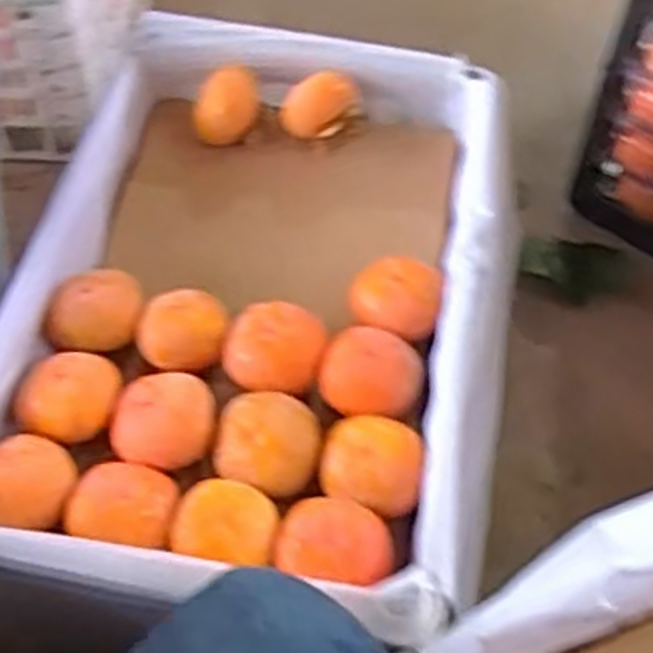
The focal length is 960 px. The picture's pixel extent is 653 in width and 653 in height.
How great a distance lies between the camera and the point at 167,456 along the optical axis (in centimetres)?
56.2

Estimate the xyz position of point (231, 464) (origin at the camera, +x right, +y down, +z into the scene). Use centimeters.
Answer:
(-5.6, 8.0, 56.1)

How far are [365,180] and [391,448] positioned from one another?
9.07 inches

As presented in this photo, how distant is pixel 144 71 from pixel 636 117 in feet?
1.369

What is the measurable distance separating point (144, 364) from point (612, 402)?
42.3 centimetres

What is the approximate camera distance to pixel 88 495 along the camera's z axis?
21.25 inches

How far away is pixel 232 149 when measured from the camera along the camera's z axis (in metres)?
0.716

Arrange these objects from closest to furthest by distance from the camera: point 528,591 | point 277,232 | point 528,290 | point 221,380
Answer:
point 528,591
point 221,380
point 277,232
point 528,290

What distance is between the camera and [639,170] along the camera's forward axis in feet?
2.806

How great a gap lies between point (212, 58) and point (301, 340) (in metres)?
0.253

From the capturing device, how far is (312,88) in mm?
699

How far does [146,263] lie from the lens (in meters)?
0.692

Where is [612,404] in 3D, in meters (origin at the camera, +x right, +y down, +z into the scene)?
(0.242, 0.065, 0.834)

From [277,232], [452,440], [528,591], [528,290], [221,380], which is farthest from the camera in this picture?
[528,290]

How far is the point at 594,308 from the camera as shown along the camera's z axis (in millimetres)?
871

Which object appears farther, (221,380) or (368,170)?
(368,170)

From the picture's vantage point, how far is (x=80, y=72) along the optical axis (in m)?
0.868

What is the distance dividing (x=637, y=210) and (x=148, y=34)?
47.1 cm

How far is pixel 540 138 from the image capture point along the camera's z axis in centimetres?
95.6

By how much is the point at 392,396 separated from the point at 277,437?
0.247 ft

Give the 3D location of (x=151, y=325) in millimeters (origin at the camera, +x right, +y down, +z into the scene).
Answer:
(-112, -1, 605)

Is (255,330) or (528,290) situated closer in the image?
(255,330)
